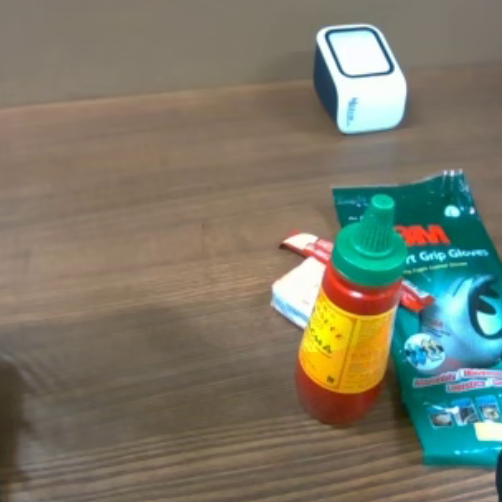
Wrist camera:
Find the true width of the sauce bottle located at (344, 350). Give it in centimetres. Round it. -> 5 centimeters
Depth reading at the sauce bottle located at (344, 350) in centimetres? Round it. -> 33 centimeters
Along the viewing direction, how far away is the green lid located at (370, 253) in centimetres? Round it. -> 29 centimeters
